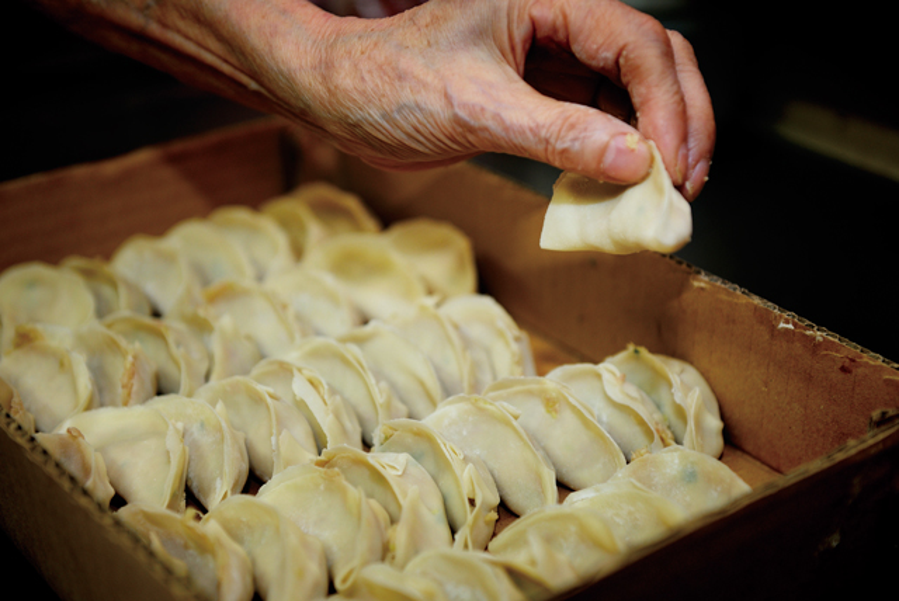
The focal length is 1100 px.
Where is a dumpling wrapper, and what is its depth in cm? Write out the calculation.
Location: (617, 214)
Endpoints: (544, 218), (691, 212)
Size in the image = √((691 - 544)² + (218 - 212)²) = 147 px
Actual size ≈ 6.4 cm
Distance = focal length × actual size / size in the image = 1100 × 6.4 / 147 = 47.9 cm
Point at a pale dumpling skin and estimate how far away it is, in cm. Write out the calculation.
Location: (561, 430)
Endpoints: (504, 378), (610, 476)
Size in the image = √((610 - 504)² + (476 - 378)²) = 144 px
Actual size ≈ 6.9 cm
Distance = focal length × actual size / size in the image = 1100 × 6.9 / 144 = 52.7 cm
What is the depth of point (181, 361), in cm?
57.7
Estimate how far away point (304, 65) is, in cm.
54.2
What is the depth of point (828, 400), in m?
0.513
